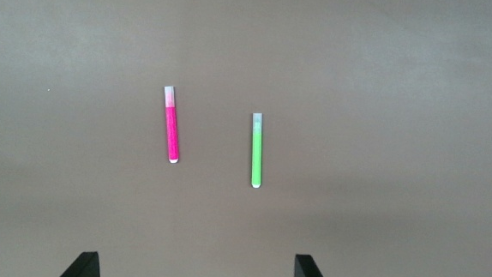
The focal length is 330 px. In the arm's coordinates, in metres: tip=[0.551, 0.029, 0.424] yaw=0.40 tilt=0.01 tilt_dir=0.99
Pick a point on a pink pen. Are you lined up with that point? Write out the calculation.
Pink pen: at (170, 89)
Where the gripper would land: (211, 149)
Error right in the image: about -0.070 m
Error up in the image: about 0.106 m
Image right, in the arm's axes = (cos(yaw), sin(yaw)) = (cos(0.40), sin(0.40)) = (0.921, 0.389)
Image up, in the arm's axes = (-sin(yaw), cos(yaw)) = (-0.389, 0.921)
Move = error right * image right + error up * image up = -0.070 * (0.921, 0.389) + 0.106 * (-0.389, 0.921) = (-0.106, 0.070) m
Goal = tip + move = (0.551, 0.029) + (-0.106, 0.070) = (0.445, 0.099) m
Distance to move = sqrt((-0.106)^2 + 0.070^2) = 0.127 m
Lined up (within 0.02 m)? 0.127 >= 0.02, so no
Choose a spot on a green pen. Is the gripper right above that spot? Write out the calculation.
Green pen: at (257, 117)
Where the gripper would land: (211, 149)
Error right in the image: about 0.080 m
Error up in the image: about 0.056 m
Image right, in the arm's axes = (cos(yaw), sin(yaw)) = (cos(0.40), sin(0.40)) = (0.921, 0.389)
Image up, in the arm's axes = (-sin(yaw), cos(yaw)) = (-0.389, 0.921)
Move = error right * image right + error up * image up = 0.080 * (0.921, 0.389) + 0.056 * (-0.389, 0.921) = (0.052, 0.083) m
Goal = tip + move = (0.551, 0.029) + (0.052, 0.083) = (0.603, 0.112) m
Distance to move = sqrt(0.052^2 + 0.083^2) = 0.098 m
Lined up (within 0.02 m)? 0.098 >= 0.02, so no
